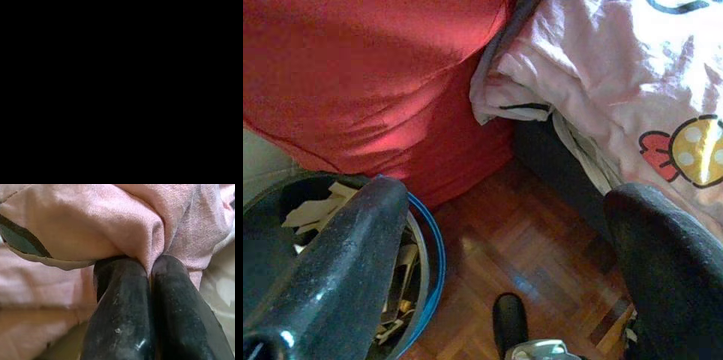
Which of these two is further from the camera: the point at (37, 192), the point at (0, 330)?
the point at (0, 330)
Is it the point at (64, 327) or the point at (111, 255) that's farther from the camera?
the point at (64, 327)
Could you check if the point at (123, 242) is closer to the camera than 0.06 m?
no
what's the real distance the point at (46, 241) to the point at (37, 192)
0.018 m
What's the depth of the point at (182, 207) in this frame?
0.092 m
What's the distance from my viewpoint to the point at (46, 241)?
0.091 m
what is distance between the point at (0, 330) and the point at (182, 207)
0.211 m
